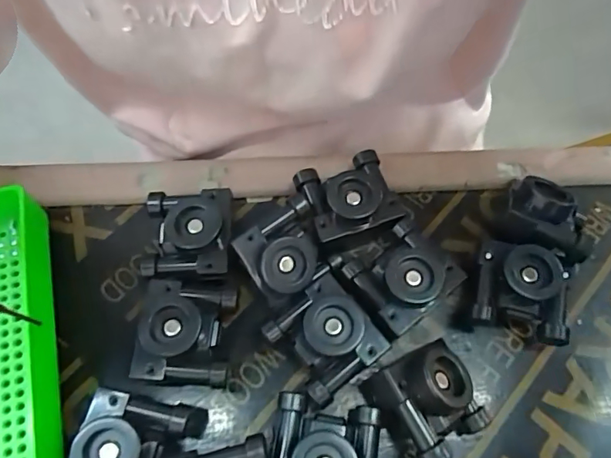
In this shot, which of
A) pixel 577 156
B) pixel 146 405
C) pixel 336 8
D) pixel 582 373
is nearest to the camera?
pixel 336 8

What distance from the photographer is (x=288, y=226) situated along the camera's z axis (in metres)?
0.279

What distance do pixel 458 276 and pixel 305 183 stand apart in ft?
0.350

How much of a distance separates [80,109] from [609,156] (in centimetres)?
56.4

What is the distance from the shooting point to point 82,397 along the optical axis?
0.269 metres

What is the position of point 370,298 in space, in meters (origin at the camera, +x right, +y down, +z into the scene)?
(0.037, 0.039, 0.270)

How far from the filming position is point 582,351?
10.97 inches

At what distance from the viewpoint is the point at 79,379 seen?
0.894 ft

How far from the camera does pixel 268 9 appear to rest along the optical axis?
22.7 cm

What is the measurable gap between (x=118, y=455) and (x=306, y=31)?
8.78 inches

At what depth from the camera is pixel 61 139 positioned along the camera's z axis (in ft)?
1.922

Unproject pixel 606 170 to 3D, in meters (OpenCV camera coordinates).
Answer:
(0.205, -0.040, 0.324)

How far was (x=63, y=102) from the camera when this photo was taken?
0.587 m

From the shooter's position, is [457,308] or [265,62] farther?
[457,308]

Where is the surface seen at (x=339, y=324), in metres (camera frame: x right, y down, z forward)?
(0.018, 0.051, 0.255)

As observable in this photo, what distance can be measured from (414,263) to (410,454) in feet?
0.341

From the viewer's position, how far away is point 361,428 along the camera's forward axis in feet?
0.797

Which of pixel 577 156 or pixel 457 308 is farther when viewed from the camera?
pixel 577 156

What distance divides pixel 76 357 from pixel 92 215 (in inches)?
3.62

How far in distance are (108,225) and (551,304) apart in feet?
0.895

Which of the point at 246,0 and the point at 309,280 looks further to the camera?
the point at 309,280

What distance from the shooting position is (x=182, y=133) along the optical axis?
0.352 m

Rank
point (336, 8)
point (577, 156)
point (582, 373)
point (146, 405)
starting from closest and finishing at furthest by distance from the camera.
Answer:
point (336, 8) < point (146, 405) < point (582, 373) < point (577, 156)
